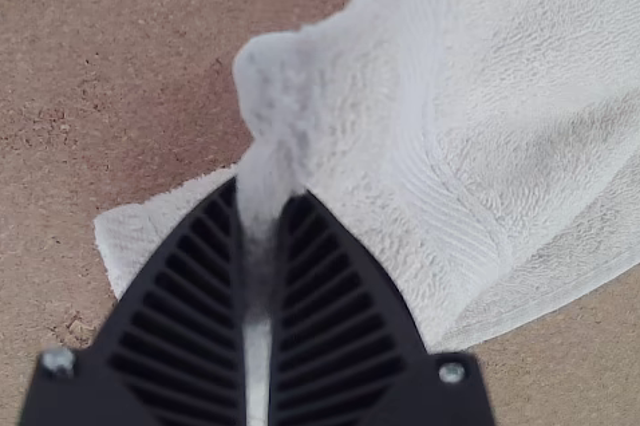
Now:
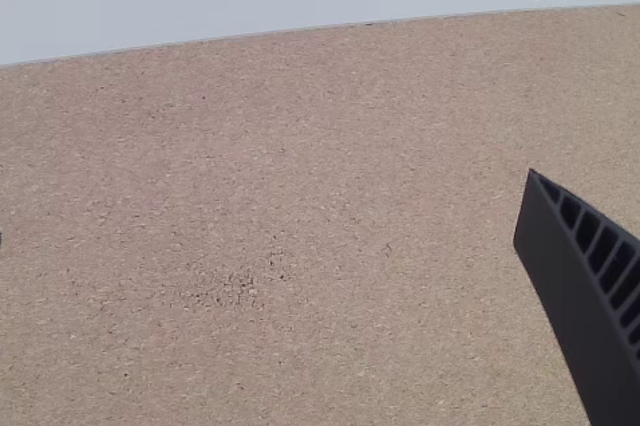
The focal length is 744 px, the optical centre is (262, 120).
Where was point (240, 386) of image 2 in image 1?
[55, 240]
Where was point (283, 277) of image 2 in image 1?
[97, 107]
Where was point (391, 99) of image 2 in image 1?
out of view
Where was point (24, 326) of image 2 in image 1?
out of view
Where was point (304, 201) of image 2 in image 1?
[121, 17]
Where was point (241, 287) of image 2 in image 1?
[52, 123]
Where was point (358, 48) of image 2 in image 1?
out of view
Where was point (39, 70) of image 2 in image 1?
out of view
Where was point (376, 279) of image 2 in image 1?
[205, 101]
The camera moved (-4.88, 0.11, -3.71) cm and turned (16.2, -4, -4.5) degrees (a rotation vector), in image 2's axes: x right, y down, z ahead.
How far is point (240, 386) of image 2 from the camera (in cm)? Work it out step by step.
Same point in image 1: (55, 240)
Lens distortion: too large to triangulate
Depth ≈ 25.3 cm
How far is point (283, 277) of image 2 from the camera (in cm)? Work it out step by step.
Same point in image 1: (97, 107)
Lens distortion: small
Without the rotation = (97, 107) rotated by (-16.2, 4, 4.5) degrees = (140, 309)
Shift in x = 140 - 283 = -143 px
Pixels from centre = 140 - 262 = -122 px
Depth = (focal length × move right - pixels from centre × move ahead) / shift = (744 × (-4.88) - (-122) × (-3.71)) / (-143) = (-3630.72 - 452.62) / (-143) = -4083.34 / (-143) = 28.6 cm
